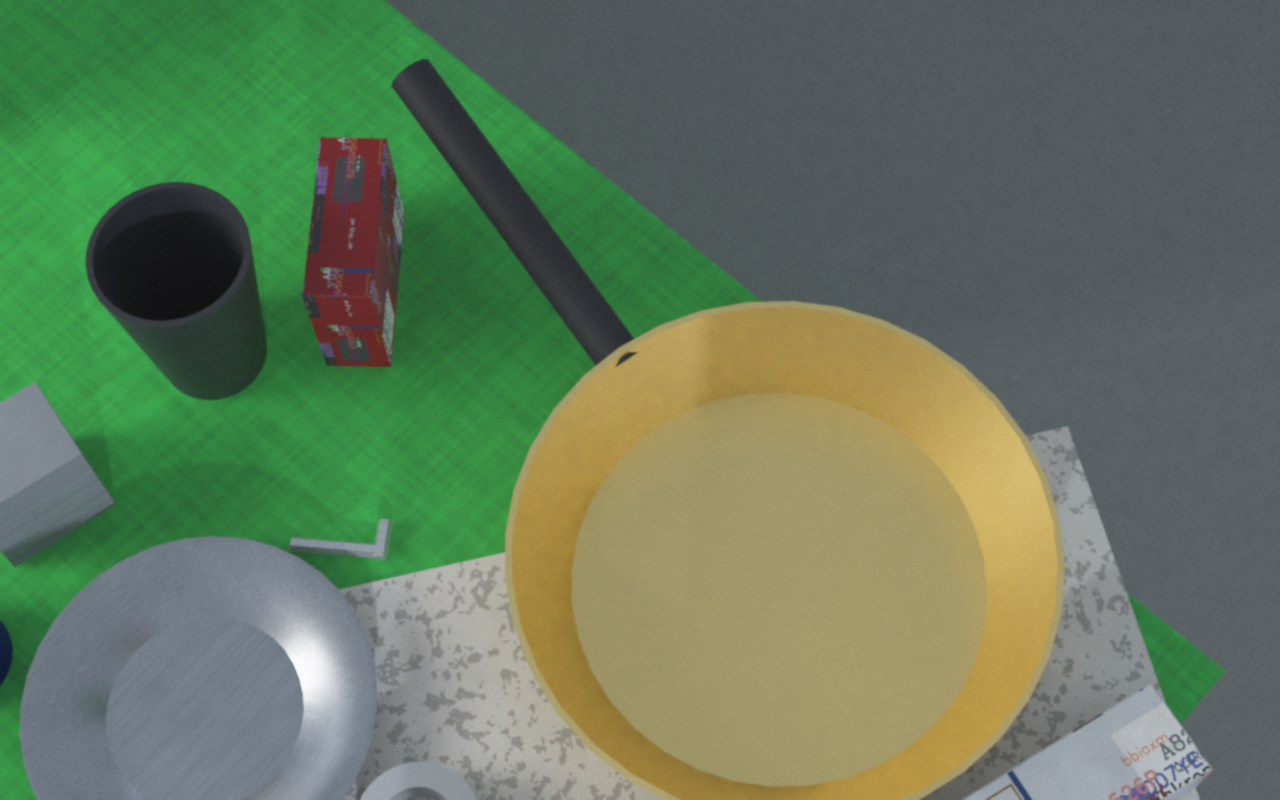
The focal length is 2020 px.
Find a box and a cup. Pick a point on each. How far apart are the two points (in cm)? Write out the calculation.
Box: at (354, 252), depth ≈ 90.0 cm
Cup: at (179, 276), depth ≈ 93.9 cm
Offset in the image plane ≈ 8.7 cm
Depth offset = 93.9 - 90.0 = 3.9 cm
Straight-line distance = sqrt(offset in the image plane^2 + depth offset^2) = sqrt(8.7^2 + 3.9^2) = 9.5 cm
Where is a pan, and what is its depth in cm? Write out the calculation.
Pixel: (766, 536)
Edge pixels: (542, 689), (760, 302)
Size in pixels = sqrt((760 - 542)^2 + (689 - 302)^2) = 444 px
Actual size ≈ 20.4 cm
Depth = focal length * actual size / size in pixels = 2020 * 20.4 / 444 = 92.8 cm
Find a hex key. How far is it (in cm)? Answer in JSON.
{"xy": [348, 547], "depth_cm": 91.3}
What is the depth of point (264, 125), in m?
1.01
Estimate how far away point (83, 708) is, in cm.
87.9
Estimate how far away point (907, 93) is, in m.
1.73
